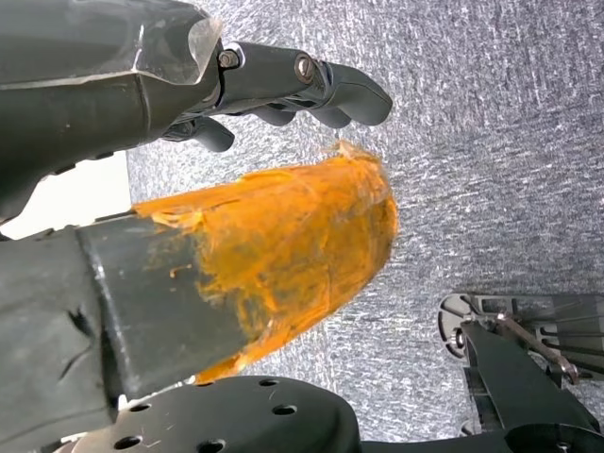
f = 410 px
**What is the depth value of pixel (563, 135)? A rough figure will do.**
About 56 cm.

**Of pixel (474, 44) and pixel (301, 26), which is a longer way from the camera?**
Pixel (301, 26).

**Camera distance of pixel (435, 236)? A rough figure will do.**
About 69 cm.

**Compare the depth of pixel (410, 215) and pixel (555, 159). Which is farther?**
Pixel (410, 215).

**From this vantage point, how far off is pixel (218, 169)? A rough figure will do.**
About 112 cm.

